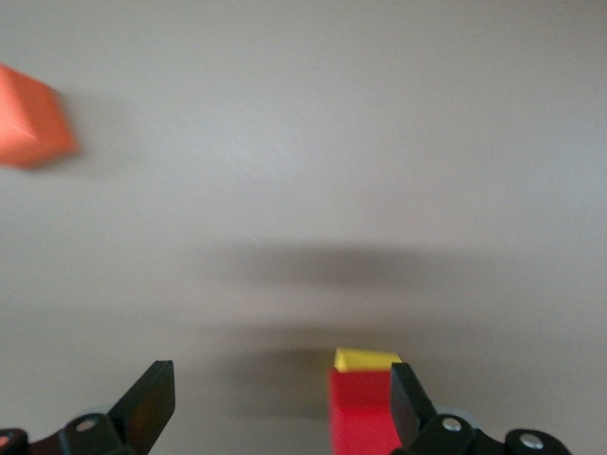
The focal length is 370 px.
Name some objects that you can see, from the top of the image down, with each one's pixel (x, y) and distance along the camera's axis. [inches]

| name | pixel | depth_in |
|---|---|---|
| orange block | [34, 130] | 9.3 |
| yellow block | [346, 359] | 11.1 |
| red block | [361, 423] | 8.2 |

